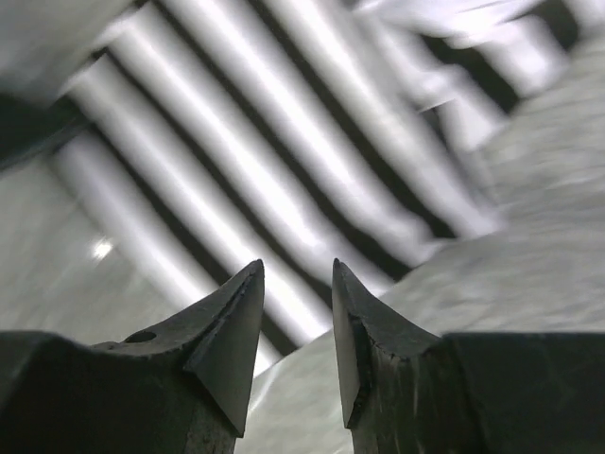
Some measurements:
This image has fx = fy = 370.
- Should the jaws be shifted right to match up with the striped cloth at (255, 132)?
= No.
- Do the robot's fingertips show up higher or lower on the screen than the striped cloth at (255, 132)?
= Lower.
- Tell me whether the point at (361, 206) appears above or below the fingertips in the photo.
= Above.
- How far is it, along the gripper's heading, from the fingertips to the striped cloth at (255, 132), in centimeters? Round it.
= 10
